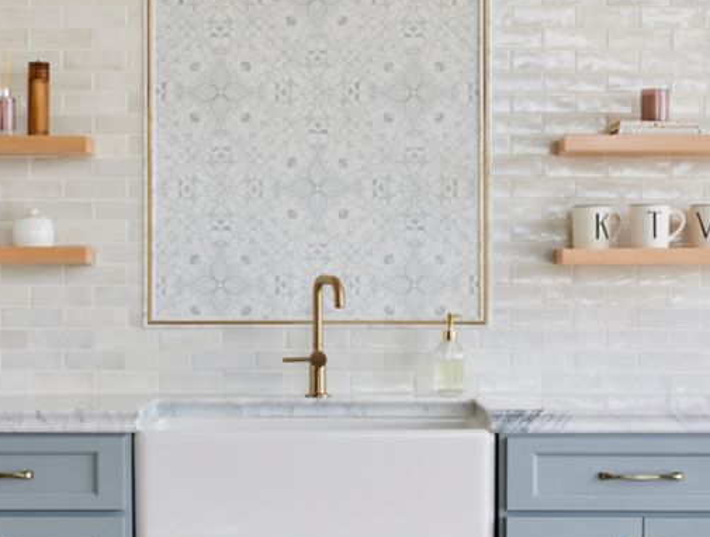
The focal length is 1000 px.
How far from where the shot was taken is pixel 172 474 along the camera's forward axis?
274 cm

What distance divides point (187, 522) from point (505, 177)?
1.50 m

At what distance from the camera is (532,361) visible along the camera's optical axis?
335 centimetres

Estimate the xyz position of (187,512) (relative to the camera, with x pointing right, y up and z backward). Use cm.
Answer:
(-46, -67, -274)

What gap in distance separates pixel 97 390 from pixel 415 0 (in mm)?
1660

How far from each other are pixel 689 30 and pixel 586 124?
461 millimetres

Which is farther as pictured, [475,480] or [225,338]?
[225,338]

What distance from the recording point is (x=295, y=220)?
10.9ft

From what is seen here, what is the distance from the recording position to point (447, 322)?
10.5 feet

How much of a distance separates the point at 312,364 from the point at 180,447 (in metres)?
0.58

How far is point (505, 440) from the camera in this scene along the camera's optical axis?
2794 mm

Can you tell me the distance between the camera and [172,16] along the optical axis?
3294 mm

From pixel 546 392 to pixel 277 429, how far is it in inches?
35.6

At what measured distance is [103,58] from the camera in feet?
10.8

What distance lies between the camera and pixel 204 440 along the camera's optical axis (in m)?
2.74

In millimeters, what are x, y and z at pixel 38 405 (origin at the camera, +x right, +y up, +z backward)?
(-921, -399, -2900)

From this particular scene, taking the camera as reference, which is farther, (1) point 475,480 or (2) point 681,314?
(2) point 681,314

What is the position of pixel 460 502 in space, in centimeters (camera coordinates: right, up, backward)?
(29, -64, -276)

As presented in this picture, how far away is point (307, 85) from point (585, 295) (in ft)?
3.79

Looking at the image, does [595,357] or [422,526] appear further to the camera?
[595,357]

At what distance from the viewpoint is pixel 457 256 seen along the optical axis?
3.33 metres
